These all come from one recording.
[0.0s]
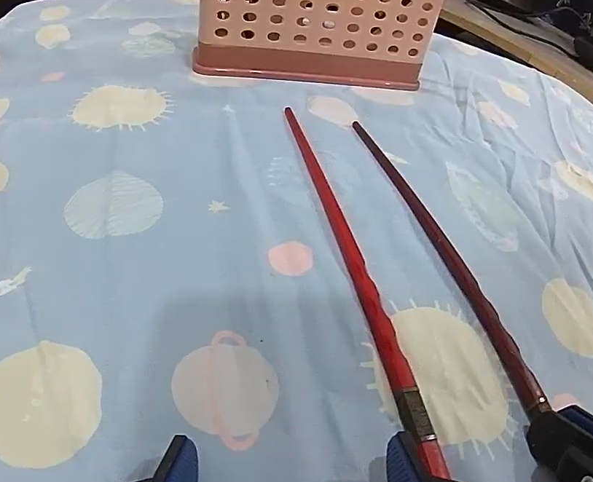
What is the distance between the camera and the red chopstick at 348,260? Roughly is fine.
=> 19 cm
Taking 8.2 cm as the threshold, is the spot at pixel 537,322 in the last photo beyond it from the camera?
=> yes
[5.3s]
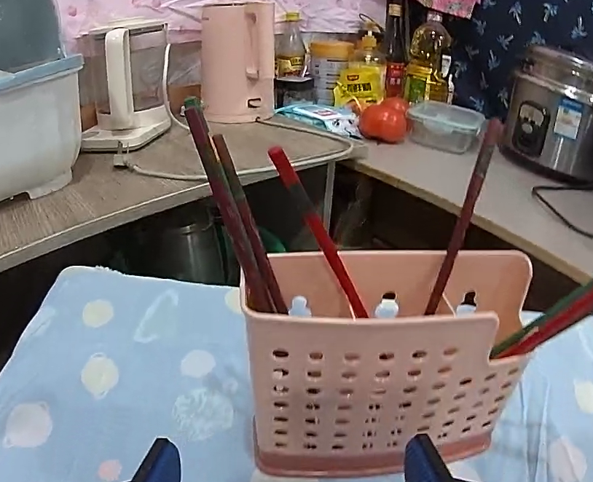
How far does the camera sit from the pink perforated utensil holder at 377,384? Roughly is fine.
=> 24 cm
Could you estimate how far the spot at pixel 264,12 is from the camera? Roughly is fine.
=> 75 cm
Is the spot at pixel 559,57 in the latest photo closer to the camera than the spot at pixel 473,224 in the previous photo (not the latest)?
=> no
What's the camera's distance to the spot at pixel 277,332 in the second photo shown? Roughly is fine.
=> 22 cm
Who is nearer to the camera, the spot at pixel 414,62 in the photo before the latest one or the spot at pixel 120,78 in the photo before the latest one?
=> the spot at pixel 120,78 in the photo before the latest one
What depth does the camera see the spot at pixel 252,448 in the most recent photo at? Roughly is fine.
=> 31 cm
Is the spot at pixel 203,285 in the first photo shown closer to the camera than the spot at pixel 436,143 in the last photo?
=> yes
